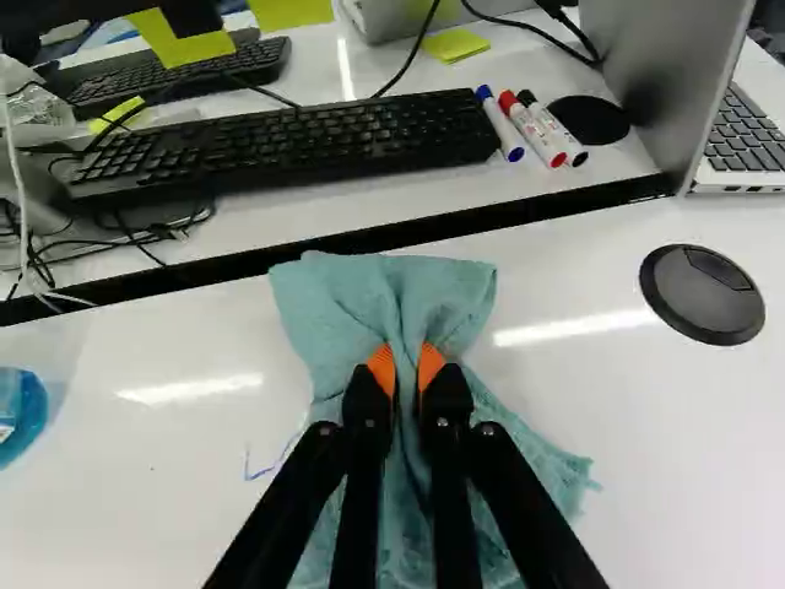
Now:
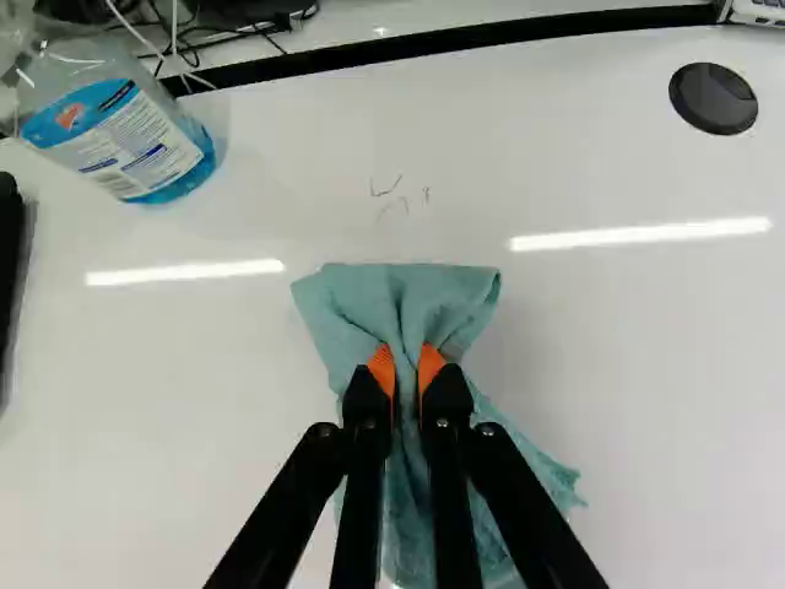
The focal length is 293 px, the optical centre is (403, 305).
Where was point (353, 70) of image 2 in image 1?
[244, 283]
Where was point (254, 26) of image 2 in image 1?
[130, 236]
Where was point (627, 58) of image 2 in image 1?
[578, 249]
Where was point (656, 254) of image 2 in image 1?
[697, 574]
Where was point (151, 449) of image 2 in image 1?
out of view
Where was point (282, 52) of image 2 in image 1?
[160, 263]
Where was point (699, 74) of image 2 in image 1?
[675, 261]
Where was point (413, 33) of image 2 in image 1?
[320, 236]
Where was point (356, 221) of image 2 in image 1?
[213, 536]
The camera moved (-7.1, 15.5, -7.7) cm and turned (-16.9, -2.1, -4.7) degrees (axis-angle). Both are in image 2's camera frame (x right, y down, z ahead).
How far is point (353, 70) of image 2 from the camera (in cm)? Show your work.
In image 1: (244, 283)
Lens distortion: small
With the camera's turn undone = (244, 283) rotated by (16.9, 2.1, 4.7) degrees = (252, 179)
Parallax in y = 179 - 70 = 109 px
Pixels from centre = 179 - 305 = -126 px
Depth = (focal length * move down - pixels from centre * move ahead) / parallax = (293 * 15.5 - (-126) * (-7.7)) / 109 = (4541.5 - 970.2) / 109 = 3571.3 / 109 = 32.8 cm
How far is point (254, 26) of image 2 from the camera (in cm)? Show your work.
In image 1: (130, 236)
Lens distortion: too large to triangulate
Depth by eye: about 32.7 cm
